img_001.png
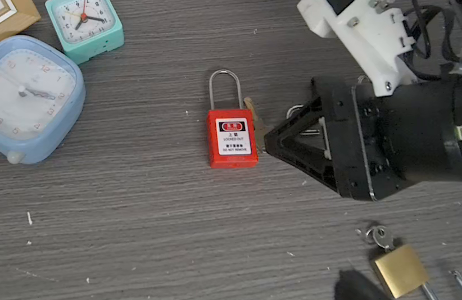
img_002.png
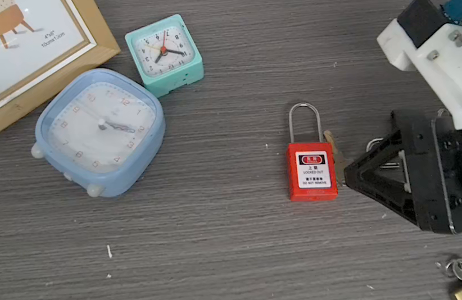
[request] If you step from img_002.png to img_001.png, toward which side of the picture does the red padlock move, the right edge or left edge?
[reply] Left edge.
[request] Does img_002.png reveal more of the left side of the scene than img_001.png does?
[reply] Yes.
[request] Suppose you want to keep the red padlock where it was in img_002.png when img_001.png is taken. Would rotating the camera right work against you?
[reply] Yes.
